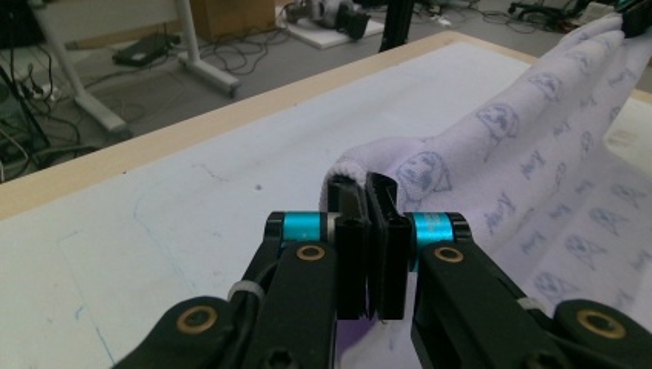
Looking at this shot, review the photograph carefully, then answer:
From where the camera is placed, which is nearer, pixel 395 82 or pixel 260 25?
pixel 395 82

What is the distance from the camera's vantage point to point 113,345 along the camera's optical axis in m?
0.190

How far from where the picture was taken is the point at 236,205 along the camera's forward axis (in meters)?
0.278

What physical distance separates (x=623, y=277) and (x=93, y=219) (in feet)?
1.331

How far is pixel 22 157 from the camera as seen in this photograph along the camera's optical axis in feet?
4.106

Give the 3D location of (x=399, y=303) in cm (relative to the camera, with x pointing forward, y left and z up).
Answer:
(8.2, -1.8, -2.9)

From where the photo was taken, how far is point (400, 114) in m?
0.406

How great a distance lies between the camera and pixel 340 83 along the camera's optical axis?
481 mm

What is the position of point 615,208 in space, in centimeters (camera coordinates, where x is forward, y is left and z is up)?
(30.4, -26.6, -2.2)

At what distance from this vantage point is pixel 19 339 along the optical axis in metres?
0.190

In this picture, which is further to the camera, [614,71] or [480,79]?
[480,79]

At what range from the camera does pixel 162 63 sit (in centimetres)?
197.4

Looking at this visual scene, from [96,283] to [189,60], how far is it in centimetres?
187.4

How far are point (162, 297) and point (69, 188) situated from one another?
0.162 m

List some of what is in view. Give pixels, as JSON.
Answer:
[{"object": "towel", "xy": [538, 177]}]

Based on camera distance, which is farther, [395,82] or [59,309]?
[395,82]

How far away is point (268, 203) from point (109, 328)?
0.135m

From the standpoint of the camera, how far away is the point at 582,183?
12.89 inches
